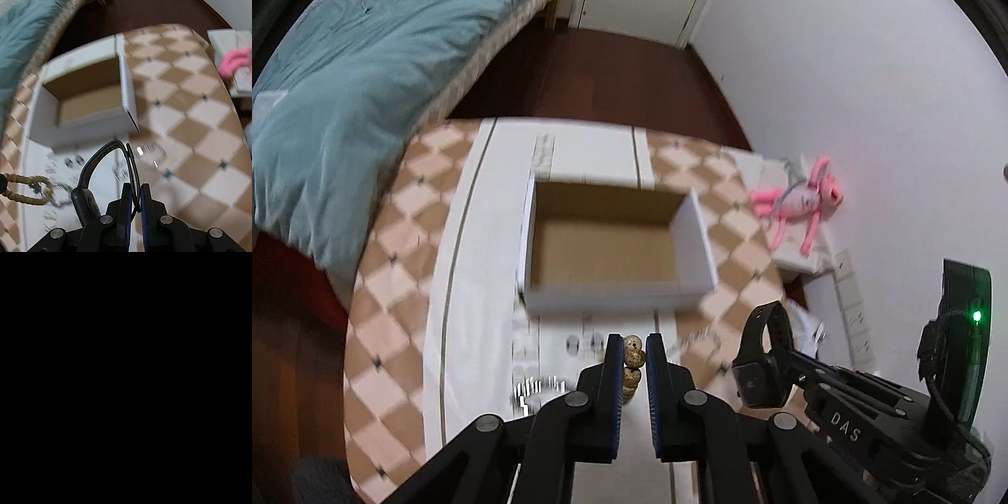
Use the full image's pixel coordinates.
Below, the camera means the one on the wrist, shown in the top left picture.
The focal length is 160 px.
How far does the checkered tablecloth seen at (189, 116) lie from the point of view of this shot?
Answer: 24.2 cm
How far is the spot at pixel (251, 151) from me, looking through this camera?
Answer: 48.8 cm
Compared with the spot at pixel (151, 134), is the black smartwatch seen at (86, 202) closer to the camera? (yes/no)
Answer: Yes
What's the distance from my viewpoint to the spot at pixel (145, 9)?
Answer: 131.2 cm
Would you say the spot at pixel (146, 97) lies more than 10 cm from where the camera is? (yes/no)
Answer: Yes
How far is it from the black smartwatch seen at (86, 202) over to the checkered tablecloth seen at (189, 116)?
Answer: 20.2 cm
